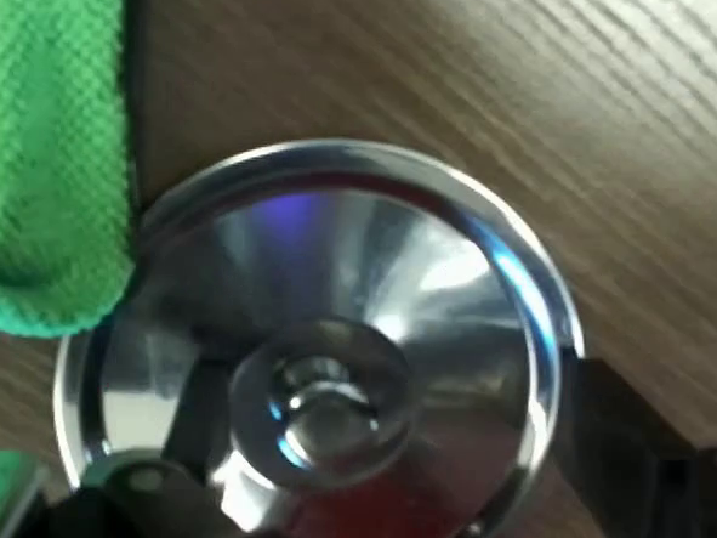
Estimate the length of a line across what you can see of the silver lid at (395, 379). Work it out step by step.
Physical size ≈ 8.6 cm
Edges: (138, 272), (551, 444)
Size in pixels = √((551 − 138)² + (444 − 272)²) = 447 px
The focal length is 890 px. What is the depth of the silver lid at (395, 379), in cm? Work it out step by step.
Depth = focal length × physical size ÷ size in pixels = 890 × 8.6 ÷ 447 = 17.1 cm
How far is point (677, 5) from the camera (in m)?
0.156
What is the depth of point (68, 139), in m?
0.142
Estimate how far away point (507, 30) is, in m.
0.156
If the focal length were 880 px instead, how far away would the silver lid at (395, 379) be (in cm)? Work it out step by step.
Depth = focal length × physical size ÷ size in pixels = 880 × 8.6 ÷ 447 = 16.9 cm
